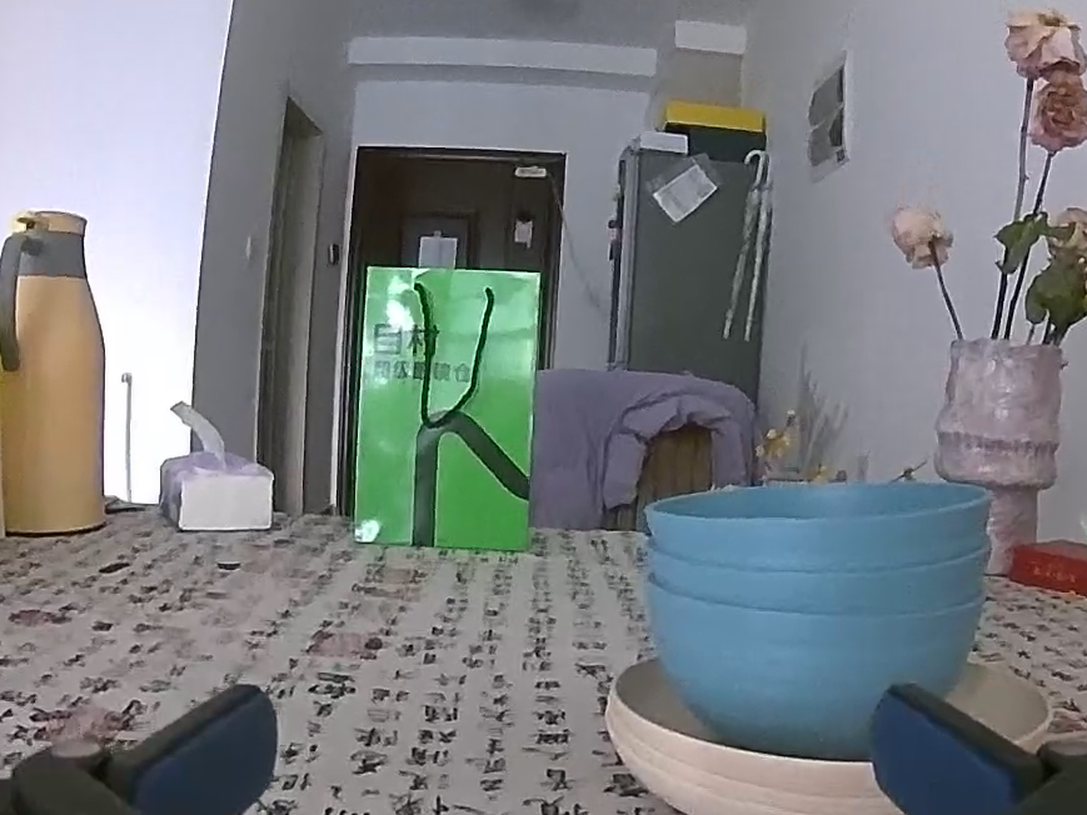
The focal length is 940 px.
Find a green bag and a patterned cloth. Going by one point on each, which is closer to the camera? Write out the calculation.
Green bag: at (449, 338), depth: about 94.5 cm
Patterned cloth: at (449, 795), depth: about 39.2 cm
Compare the depths: 39.2 < 94.5
Closer to the camera: patterned cloth
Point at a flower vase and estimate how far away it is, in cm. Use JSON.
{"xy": [998, 423], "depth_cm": 93.0}
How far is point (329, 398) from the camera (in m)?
5.221
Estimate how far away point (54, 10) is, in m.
2.949
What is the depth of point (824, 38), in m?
2.842
